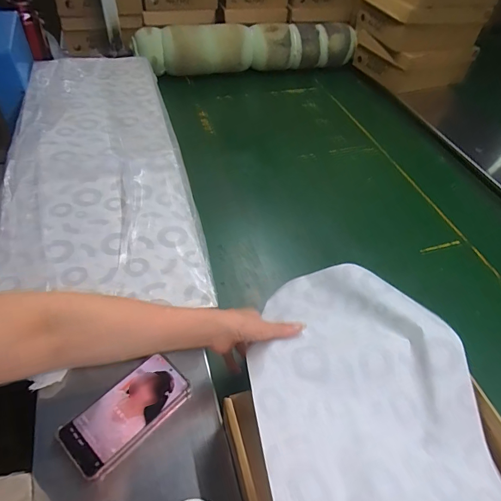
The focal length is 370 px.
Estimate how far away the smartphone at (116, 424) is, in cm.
50.1
